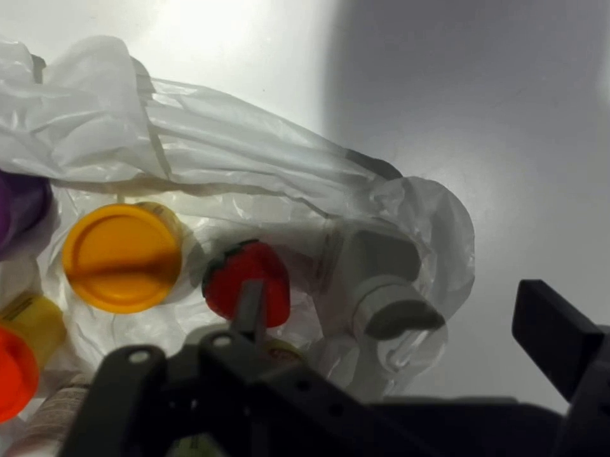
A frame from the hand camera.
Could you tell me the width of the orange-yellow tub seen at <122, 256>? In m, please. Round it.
~0.05 m

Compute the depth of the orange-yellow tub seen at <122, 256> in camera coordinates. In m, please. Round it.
~0.21 m

